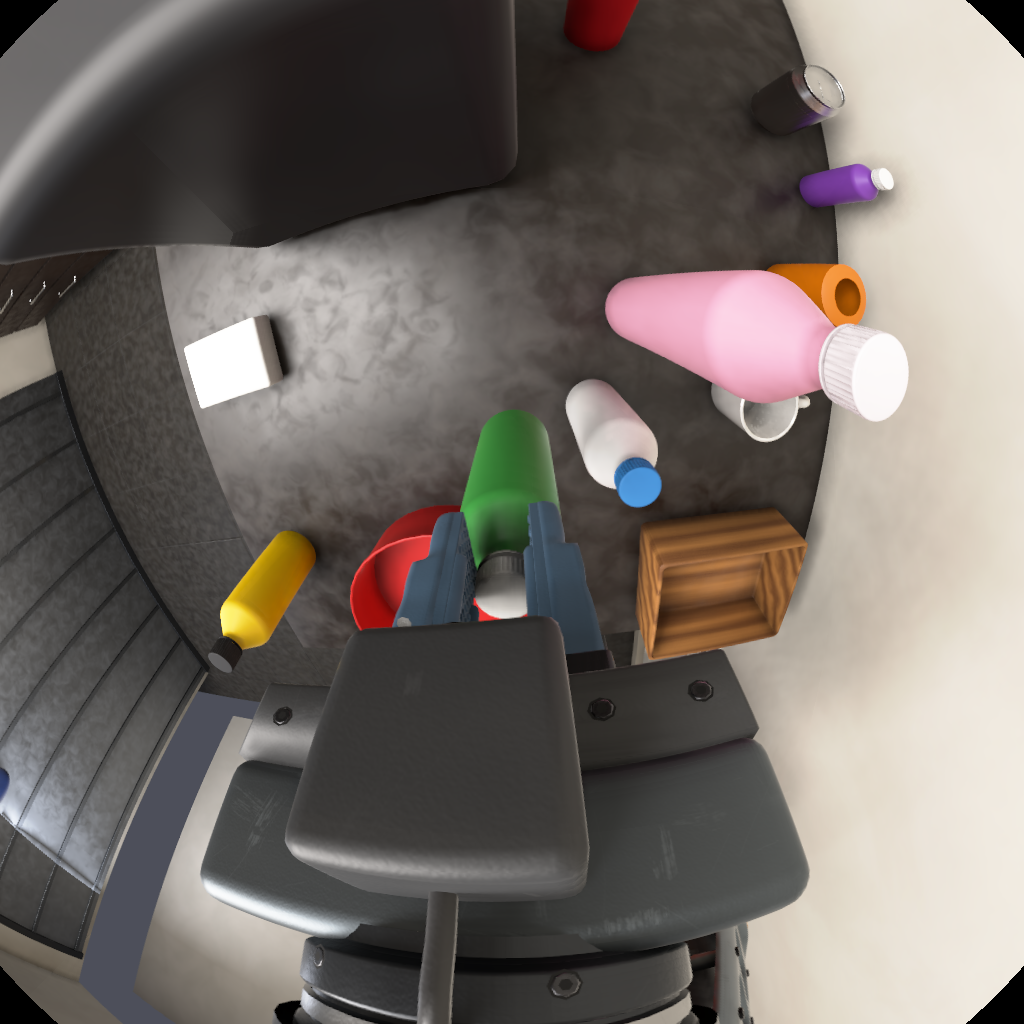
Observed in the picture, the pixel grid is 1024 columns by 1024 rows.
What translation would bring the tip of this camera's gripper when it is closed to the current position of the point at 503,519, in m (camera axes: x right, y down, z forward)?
(0.001, -0.007, 0.008)

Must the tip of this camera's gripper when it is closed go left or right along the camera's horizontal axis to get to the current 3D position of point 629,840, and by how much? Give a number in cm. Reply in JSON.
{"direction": "right", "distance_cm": 2.0}

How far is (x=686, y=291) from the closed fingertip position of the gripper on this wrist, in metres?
0.184

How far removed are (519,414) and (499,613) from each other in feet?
0.490

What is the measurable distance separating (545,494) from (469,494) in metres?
0.034

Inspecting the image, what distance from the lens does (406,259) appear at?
1.270 feet

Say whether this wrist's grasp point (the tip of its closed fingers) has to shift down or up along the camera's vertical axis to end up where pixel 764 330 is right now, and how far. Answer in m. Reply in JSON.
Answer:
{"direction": "up", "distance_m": 0.090}

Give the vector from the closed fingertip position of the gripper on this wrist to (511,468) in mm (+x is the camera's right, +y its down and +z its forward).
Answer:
(4, -30, 31)

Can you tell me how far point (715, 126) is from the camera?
0.931 feet

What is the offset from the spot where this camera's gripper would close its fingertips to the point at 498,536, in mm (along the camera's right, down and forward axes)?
(-1, 0, 7)

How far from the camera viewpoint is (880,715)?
13.50 inches

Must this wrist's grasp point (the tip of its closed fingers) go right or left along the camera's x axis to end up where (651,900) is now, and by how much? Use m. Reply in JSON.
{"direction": "right", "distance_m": 0.022}

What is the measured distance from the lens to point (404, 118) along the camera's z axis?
152 millimetres

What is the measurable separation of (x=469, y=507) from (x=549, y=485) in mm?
42

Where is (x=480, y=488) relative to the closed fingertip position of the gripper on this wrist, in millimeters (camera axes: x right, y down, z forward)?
(-10, -20, 22)

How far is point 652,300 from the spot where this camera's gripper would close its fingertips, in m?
0.218

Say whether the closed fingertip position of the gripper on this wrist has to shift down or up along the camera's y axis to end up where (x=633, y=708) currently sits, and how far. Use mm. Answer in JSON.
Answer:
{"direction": "down", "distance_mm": 23}

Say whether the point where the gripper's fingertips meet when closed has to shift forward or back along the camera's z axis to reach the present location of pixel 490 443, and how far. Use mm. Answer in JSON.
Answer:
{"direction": "forward", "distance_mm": 68}

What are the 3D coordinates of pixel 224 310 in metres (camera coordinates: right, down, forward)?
(-0.375, -0.263, 0.402)

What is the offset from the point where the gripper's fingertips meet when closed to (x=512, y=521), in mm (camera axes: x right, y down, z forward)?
(4, -6, 8)
